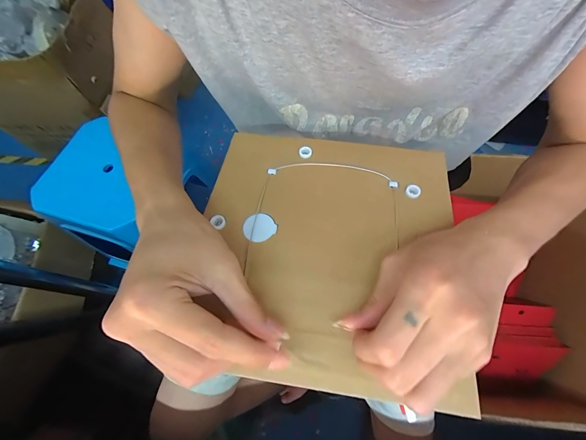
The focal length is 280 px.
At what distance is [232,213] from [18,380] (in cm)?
95.2

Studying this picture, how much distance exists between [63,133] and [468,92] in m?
1.328

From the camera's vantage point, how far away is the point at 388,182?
25.8 cm

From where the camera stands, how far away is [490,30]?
16.0cm

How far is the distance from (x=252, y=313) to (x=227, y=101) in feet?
0.704

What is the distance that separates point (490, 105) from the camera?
23.1 centimetres

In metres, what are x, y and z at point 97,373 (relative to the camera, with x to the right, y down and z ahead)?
(-0.559, 0.440, 0.840)

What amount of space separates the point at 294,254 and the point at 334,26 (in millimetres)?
163

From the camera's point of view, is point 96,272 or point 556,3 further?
point 96,272

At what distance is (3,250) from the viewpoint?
72.9cm

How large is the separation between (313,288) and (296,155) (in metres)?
0.135

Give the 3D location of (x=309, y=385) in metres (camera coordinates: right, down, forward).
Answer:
(0.012, 0.107, 0.183)

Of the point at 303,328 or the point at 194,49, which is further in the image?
the point at 194,49

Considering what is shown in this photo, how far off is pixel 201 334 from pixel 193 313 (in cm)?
1.1

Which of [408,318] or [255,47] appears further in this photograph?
[255,47]

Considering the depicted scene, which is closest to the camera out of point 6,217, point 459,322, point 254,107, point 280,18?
point 459,322

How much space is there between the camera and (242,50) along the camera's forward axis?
0.213 meters

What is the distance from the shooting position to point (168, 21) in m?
0.208

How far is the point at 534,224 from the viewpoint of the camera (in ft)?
0.656

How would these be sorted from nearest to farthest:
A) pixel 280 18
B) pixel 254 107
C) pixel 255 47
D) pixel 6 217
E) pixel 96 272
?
pixel 280 18, pixel 255 47, pixel 254 107, pixel 6 217, pixel 96 272

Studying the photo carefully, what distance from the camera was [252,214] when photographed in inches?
9.72

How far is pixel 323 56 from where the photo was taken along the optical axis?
0.632ft

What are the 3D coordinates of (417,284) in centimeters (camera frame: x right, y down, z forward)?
(6.9, 3.5, 15.1)
